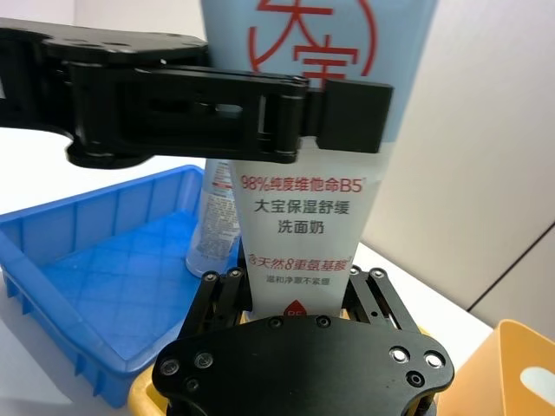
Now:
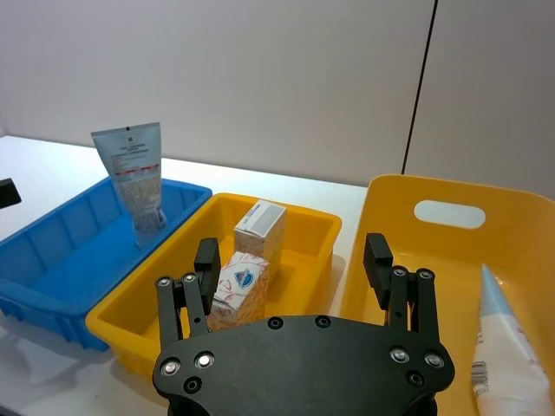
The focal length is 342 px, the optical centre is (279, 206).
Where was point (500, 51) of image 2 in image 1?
out of view
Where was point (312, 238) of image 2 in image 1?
hidden
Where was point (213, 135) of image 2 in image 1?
hidden
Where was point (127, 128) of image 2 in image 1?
hidden
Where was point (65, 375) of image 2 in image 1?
out of view
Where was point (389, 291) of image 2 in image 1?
on the gripper
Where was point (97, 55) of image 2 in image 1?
hidden
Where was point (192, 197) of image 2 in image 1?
hidden
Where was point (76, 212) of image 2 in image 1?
[136, 195]
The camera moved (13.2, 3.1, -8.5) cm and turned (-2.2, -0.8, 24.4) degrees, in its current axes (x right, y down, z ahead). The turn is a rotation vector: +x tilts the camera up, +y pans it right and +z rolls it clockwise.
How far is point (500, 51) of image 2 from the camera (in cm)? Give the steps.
Match in image 1: out of view, so can't triangulate
Depth ≈ 44.3 cm
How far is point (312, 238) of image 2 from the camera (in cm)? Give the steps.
Match in image 1: hidden, so can't triangulate
Depth ≈ 44.8 cm
